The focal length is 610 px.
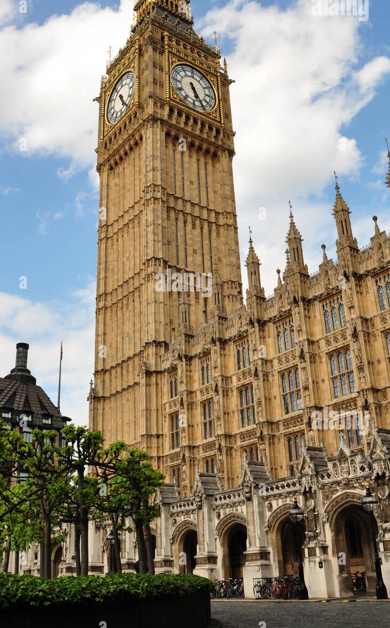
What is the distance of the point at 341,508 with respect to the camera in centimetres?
2859

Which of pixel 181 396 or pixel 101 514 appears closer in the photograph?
pixel 101 514

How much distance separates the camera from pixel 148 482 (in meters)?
35.6

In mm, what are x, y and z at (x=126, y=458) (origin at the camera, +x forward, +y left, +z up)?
(35706, 4025, -8544)

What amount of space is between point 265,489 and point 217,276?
25.1 metres

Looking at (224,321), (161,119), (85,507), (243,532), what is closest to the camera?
(85,507)

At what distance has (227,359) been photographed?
50.7 meters

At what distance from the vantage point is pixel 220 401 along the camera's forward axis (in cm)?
4906

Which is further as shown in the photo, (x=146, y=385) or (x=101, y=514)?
(x=146, y=385)

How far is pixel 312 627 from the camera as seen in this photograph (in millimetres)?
16951

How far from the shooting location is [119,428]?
61486 millimetres

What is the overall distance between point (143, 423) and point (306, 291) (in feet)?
69.7

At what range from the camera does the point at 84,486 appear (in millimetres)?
32020

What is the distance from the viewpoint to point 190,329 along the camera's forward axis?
5702cm

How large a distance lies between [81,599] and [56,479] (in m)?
18.6

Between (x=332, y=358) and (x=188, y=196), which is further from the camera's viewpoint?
(x=188, y=196)

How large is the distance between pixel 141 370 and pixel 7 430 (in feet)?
87.5

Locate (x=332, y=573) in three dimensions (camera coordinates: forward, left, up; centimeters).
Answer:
(2804, -632, -1192)

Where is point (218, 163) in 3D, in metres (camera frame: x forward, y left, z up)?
(73.57, -2.87, 18.36)

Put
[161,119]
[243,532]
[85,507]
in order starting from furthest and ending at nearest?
[161,119], [243,532], [85,507]

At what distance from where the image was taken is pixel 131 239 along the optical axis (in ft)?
223

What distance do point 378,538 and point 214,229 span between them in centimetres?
4739

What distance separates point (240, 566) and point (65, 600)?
87.8 feet
